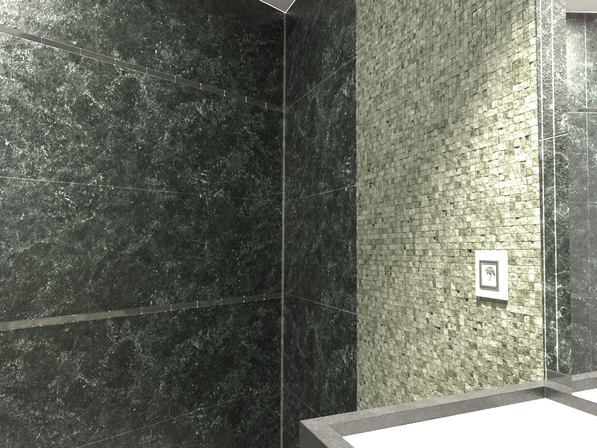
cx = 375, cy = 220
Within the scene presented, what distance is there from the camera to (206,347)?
263cm

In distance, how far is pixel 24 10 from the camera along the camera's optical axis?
6.56 ft

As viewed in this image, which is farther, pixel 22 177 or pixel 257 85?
pixel 257 85

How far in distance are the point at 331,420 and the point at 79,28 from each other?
6.80 ft

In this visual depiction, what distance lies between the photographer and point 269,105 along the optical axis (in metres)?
3.03

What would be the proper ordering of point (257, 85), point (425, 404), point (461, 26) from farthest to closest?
point (257, 85) > point (461, 26) > point (425, 404)

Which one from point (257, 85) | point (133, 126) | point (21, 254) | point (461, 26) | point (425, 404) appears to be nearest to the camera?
point (425, 404)

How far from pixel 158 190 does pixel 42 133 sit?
1.75 feet

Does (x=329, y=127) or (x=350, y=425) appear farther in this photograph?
(x=329, y=127)

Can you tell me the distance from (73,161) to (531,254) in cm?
189

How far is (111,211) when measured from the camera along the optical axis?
2.25 metres

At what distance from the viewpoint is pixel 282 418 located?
3.04 meters

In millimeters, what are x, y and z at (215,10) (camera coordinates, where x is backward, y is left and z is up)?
(-2732, 854, 1126)

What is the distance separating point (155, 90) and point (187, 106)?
0.59ft

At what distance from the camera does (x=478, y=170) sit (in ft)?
4.78

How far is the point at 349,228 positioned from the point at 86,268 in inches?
44.4

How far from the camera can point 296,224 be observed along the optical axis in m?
2.88

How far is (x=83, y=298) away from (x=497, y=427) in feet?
6.02

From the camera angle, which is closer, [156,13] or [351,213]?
[351,213]

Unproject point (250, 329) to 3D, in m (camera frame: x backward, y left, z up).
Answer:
(-2.87, 0.70, -0.61)

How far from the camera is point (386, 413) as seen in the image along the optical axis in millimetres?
975

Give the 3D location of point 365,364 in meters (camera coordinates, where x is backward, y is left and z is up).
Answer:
(-2.07, 0.04, -0.59)

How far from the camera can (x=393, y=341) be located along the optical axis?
1.87 m
